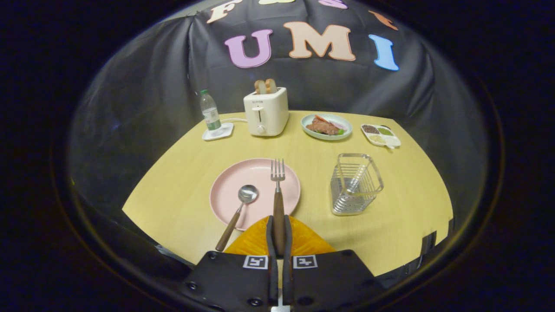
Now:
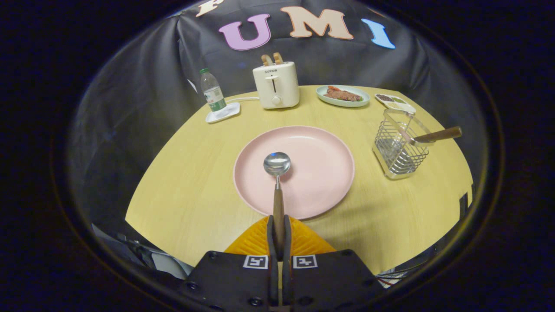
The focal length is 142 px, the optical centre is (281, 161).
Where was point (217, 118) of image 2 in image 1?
[212, 136]
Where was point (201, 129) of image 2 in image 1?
[196, 145]
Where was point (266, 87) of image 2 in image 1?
[253, 116]
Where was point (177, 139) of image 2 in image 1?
[175, 150]
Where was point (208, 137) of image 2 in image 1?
[201, 155]
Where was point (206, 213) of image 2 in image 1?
[190, 218]
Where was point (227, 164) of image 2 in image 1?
[210, 183]
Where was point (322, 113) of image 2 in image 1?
[299, 145]
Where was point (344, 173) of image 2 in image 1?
[291, 206]
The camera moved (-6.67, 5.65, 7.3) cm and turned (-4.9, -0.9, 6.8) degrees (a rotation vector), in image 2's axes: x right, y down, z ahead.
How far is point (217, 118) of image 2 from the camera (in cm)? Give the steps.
Match in image 1: (212, 136)
Lens distortion: too large to triangulate
Depth by eye ≈ 48.9 cm
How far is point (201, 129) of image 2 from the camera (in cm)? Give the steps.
Match in image 1: (196, 145)
Lens distortion: too large to triangulate
Depth by eye ≈ 45.7 cm
